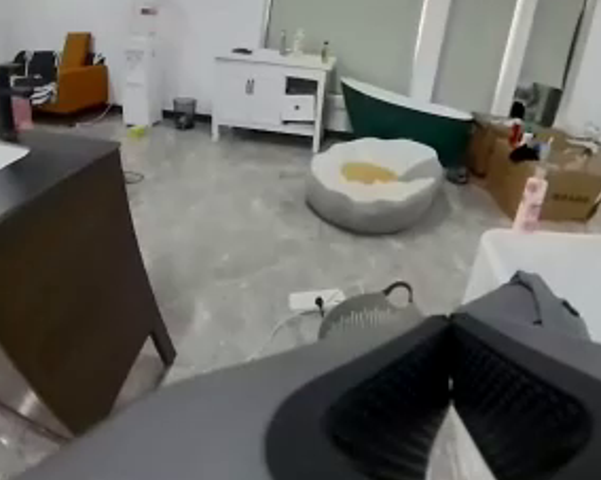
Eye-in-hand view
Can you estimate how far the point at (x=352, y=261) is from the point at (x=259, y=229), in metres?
approx. 0.552 metres
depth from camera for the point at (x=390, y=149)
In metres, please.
approx. 2.170 metres
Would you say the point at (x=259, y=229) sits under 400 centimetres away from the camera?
yes
